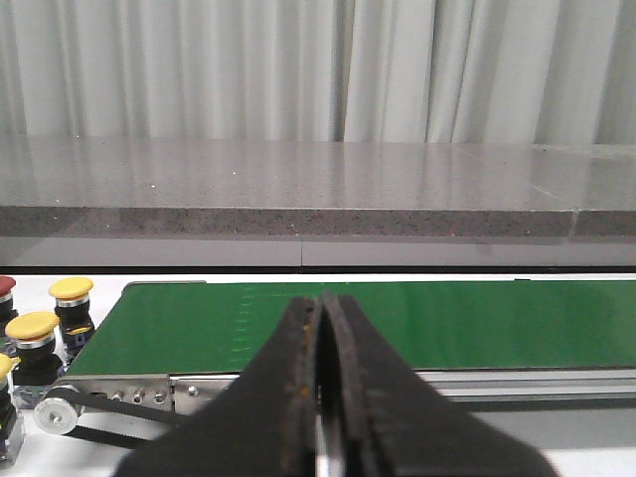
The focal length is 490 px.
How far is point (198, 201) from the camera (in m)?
0.67
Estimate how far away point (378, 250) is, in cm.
68.1
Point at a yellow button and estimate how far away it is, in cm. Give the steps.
Pixel: (67, 288)
Edges: (49, 288), (90, 288)
Size in the image = 90 - 49 = 41 px
Actual size: about 3.7 cm
Distance from the camera = focal length * actual size / size in the image = 490 * 3.7 / 41 = 44.2 cm
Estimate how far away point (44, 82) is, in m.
1.11
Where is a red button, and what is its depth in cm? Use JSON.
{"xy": [7, 282], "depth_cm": 46.8}
